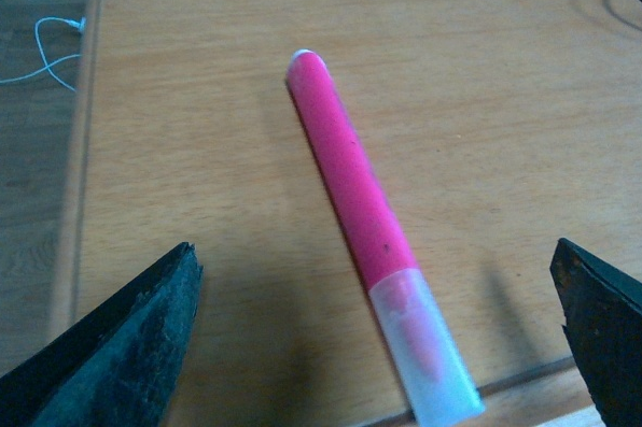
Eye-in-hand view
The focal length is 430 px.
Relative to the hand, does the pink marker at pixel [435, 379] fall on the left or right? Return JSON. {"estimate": "right"}
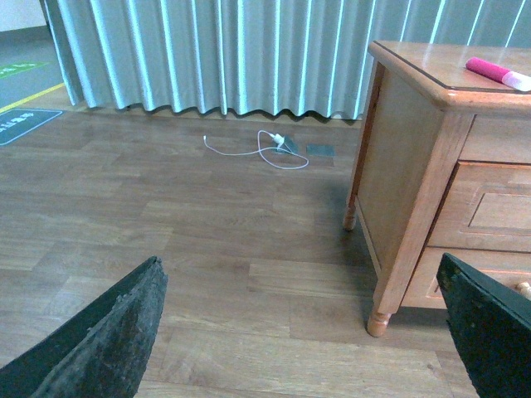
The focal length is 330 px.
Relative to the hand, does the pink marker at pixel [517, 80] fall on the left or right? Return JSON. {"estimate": "right"}
